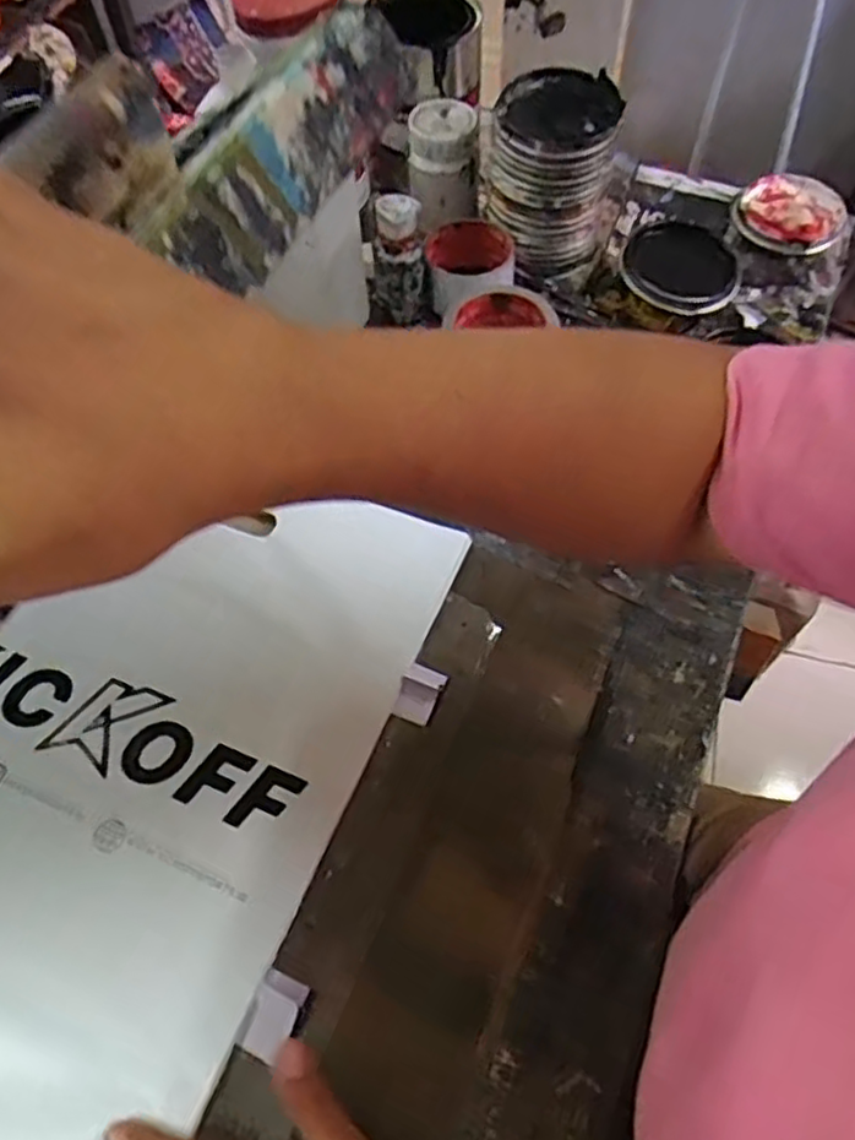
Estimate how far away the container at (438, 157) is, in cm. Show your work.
Edge pixels: (431, 98), (431, 233)
Physical size ≈ 12.3 cm
Size in the image = 233 − 98 = 135 px
Focal length ≈ 790 px
Depth = focal length × physical size ÷ size in the image = 790 × 12.3 ÷ 135 = 72.0 cm
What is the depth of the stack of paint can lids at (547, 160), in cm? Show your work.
Edge pixels: (574, 68), (531, 276)
Physical size ≈ 18.5 cm
Size in the image = √((574 − 531)² + (276 − 68)²) = 212 px
Depth = focal length × physical size ÷ size in the image = 790 × 18.5 ÷ 212 = 68.9 cm
